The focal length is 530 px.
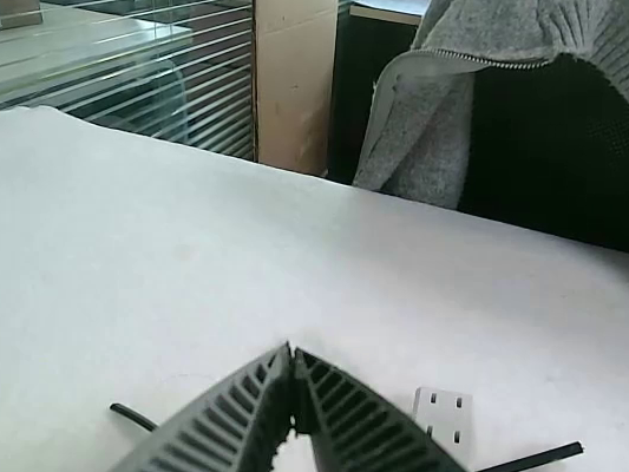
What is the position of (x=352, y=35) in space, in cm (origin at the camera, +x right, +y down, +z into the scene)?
(10.0, -52.5, 142.1)

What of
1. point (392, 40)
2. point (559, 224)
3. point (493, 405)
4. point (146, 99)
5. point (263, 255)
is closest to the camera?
point (493, 405)

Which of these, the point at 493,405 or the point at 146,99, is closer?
the point at 493,405

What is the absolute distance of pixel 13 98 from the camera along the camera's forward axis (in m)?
0.64

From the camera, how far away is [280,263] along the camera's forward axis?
1.253 ft

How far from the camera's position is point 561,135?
0.44 meters

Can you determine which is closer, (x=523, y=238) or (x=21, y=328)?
(x=21, y=328)

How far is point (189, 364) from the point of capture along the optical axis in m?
0.29

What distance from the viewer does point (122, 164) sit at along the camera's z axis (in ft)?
1.62

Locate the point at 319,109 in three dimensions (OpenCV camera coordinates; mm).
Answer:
(12, -329, 1396)

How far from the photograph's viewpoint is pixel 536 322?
1.144 ft

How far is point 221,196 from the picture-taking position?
18.12 inches

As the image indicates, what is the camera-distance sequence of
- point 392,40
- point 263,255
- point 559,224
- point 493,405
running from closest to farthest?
point 493,405, point 263,255, point 559,224, point 392,40

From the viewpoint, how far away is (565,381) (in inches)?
12.02

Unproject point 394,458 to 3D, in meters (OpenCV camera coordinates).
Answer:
(0.014, 0.039, 0.093)

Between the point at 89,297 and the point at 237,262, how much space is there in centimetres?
9.9

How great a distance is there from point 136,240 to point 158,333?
10.5 centimetres

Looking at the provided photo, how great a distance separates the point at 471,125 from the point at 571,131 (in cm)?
8.3

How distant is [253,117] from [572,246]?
82.7 centimetres

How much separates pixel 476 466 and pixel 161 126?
795mm

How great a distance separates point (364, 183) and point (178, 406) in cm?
29.7

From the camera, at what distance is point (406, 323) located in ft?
1.10

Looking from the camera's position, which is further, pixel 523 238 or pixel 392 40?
pixel 392 40
